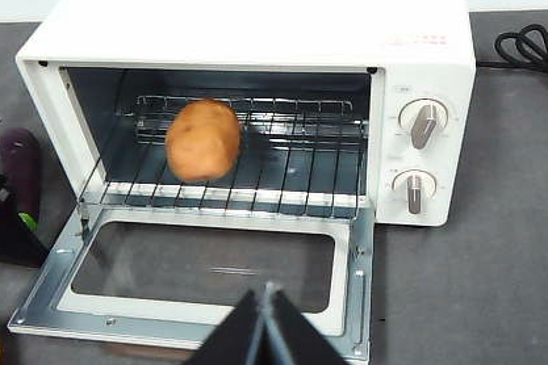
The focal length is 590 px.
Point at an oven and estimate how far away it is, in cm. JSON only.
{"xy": [335, 46], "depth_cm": 45.2}
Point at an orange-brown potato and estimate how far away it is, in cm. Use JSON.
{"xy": [204, 134], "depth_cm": 50.4}
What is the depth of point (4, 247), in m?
0.54
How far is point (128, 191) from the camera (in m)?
0.58
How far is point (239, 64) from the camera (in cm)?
45.4
